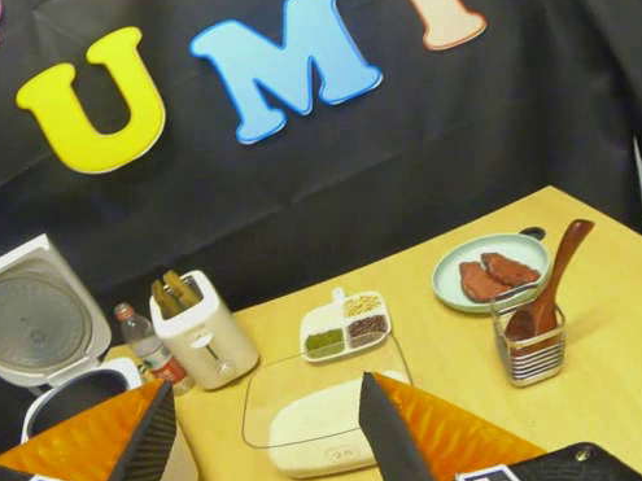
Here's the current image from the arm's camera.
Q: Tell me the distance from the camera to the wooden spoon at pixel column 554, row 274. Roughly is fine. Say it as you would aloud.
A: forty centimetres
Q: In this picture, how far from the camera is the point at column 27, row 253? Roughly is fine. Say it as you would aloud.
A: forty-seven centimetres
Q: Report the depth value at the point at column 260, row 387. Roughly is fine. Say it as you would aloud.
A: sixty-six centimetres
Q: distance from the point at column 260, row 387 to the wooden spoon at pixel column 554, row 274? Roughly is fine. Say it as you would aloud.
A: fifty centimetres
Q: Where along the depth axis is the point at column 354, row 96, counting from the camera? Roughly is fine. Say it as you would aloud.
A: eighty-four centimetres
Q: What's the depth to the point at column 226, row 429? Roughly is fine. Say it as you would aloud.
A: fifty-eight centimetres
